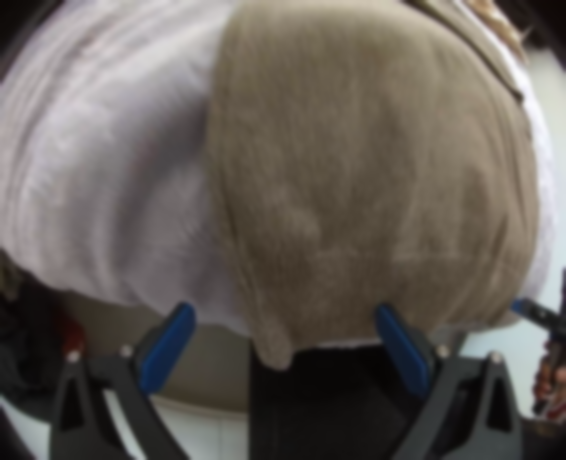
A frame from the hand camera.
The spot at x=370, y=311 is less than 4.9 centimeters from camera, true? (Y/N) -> N
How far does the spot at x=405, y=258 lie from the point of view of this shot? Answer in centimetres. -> The range from the camera to the spot at x=405, y=258 is 10.2 centimeters.
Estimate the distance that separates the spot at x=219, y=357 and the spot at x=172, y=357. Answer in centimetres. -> A straight line from the spot at x=219, y=357 to the spot at x=172, y=357 would be 70.6 centimeters long.
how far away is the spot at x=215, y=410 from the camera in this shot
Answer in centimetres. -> The spot at x=215, y=410 has a depth from the camera of 67.5 centimeters.
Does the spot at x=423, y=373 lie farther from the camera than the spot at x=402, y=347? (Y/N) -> N
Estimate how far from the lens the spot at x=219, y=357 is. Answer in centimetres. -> The camera depth at the spot at x=219, y=357 is 66.6 centimeters.
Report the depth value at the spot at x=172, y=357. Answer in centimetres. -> The camera sees the spot at x=172, y=357 at a depth of 8.3 centimeters.
